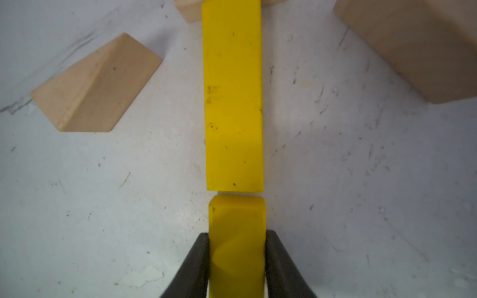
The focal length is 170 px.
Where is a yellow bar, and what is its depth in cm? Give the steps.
Position in the image: (231, 19)
Endpoints: (205, 96), (261, 95)
Span in pixels = √((261 − 205)² + (96 − 95)²) = 56 px
Physical span ≈ 2.8 cm
Depth = focal length × physical span ÷ span in pixels = 170 × 2.8 ÷ 56 = 8.5 cm
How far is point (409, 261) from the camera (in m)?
0.09
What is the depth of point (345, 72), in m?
0.09
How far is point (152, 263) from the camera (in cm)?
11.4
